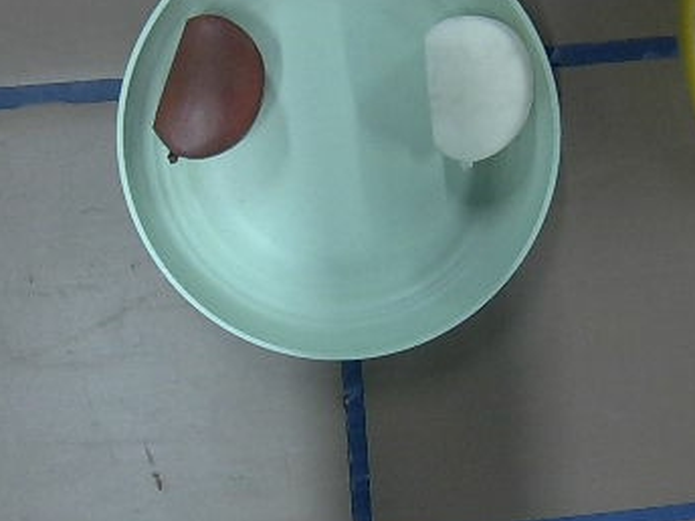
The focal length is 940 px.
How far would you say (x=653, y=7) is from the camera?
44.8 centimetres

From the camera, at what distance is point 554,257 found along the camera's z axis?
462 mm

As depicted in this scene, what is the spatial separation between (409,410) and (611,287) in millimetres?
117

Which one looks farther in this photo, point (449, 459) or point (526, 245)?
point (449, 459)

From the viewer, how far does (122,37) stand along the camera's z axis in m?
0.430

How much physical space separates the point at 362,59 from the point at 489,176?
8.0 cm

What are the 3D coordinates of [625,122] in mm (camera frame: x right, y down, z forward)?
(132, -66, 455)

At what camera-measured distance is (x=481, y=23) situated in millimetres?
416

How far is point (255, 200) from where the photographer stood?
1.444 ft

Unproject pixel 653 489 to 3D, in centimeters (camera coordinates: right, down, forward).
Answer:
(15.9, 11.9, 48.5)

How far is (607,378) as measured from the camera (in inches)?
18.66

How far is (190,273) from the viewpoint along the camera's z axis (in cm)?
42.7

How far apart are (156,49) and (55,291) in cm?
12.5

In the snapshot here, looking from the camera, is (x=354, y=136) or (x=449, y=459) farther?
(x=449, y=459)

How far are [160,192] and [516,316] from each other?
0.182 m

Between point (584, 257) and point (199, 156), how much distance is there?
0.194m

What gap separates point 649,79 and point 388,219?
0.458 feet

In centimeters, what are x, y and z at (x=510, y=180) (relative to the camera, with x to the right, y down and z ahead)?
(7.5, -3.7, 44.0)

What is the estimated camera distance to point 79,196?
1.440 feet

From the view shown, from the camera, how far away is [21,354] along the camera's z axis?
44.8 centimetres
